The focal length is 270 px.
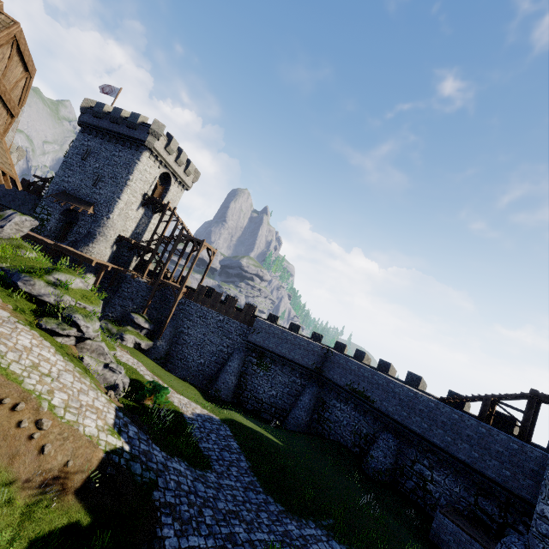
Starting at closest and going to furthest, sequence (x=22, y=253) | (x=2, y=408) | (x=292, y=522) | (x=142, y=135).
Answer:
(x=2, y=408) → (x=292, y=522) → (x=22, y=253) → (x=142, y=135)

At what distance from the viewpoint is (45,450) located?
306 inches

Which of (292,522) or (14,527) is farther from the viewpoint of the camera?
(292,522)

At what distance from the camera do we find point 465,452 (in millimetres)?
16875

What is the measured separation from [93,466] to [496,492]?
66.5ft

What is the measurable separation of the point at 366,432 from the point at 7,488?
22.1 meters

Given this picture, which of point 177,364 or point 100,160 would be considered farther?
point 100,160

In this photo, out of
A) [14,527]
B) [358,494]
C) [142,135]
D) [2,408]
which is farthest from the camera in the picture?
[142,135]

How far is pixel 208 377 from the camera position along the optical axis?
2939 cm

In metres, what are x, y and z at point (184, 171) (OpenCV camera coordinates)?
(-12.49, -14.40, 38.25)

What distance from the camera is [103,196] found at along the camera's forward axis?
3119cm

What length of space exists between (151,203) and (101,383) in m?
27.2

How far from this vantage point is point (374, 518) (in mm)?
14484

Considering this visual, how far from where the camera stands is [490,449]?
16.1m

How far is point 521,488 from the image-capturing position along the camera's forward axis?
1464 cm

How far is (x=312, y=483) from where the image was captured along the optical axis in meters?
15.2

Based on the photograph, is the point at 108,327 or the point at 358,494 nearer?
the point at 358,494

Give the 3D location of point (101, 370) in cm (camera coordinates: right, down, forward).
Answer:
(-828, 458, 1315)

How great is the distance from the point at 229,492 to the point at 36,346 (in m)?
9.70

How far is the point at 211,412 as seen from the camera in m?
18.6

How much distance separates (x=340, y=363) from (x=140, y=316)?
2155 cm

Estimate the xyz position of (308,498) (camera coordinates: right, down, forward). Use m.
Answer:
(1.69, 11.19, 13.69)

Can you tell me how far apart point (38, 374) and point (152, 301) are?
74.6 ft
